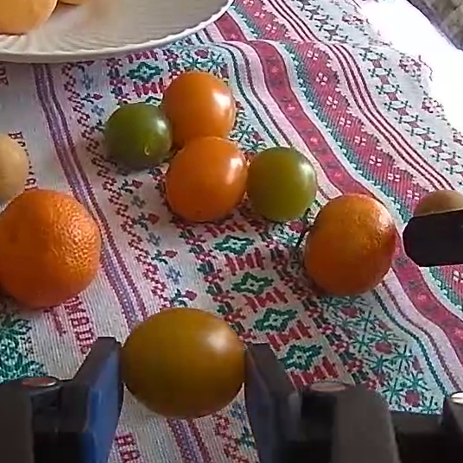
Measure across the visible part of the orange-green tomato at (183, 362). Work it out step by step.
Actual size ≈ 2.6 cm
Edges: (183, 307), (183, 419)
Size in pixels = 419 - 307 = 112 px
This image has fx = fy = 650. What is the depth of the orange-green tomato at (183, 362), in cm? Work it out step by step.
Depth = focal length * actual size / size in pixels = 650 * 2.6 / 112 = 15.1 cm
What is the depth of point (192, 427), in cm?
19.2
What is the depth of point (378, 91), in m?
0.339
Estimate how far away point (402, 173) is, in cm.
29.6
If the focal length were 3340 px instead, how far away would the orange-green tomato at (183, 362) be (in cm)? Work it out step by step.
Depth = focal length * actual size / size in pixels = 3340 * 2.6 / 112 = 77.5 cm
